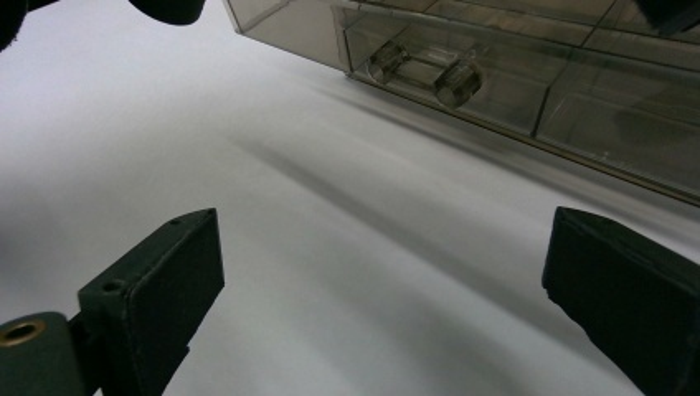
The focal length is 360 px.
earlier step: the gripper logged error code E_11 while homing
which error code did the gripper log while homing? E_11
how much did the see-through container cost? can't tell from the photo
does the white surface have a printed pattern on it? no, it looks plain white with just some soft grey shadows across it.
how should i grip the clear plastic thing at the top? gently, by its handle
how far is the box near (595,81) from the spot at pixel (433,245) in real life 9.9 cm
